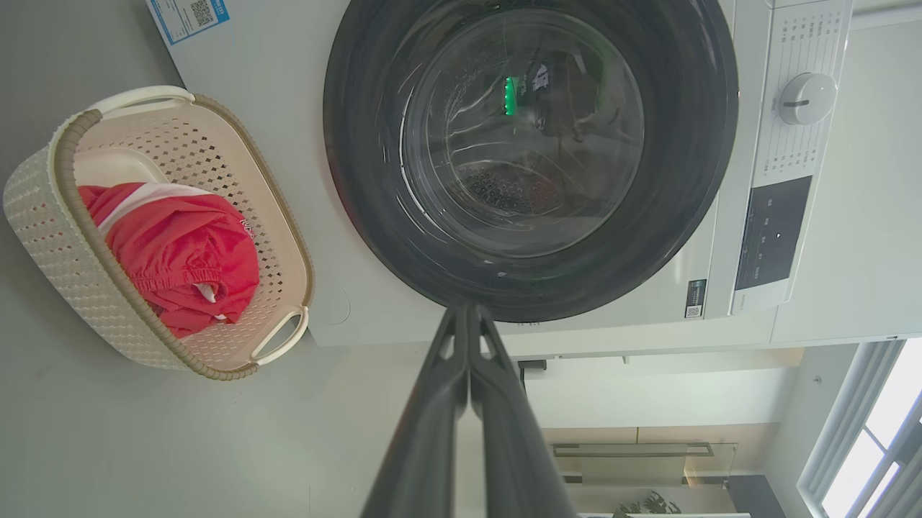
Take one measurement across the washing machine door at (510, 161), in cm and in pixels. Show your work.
Real span ≈ 45.9 cm
Opposite edges: (328, 161), (728, 161)
Span in pixels = 728 - 328 = 400 px
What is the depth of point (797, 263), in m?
0.422
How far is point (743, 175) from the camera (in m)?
0.390
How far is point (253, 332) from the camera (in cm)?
43.4
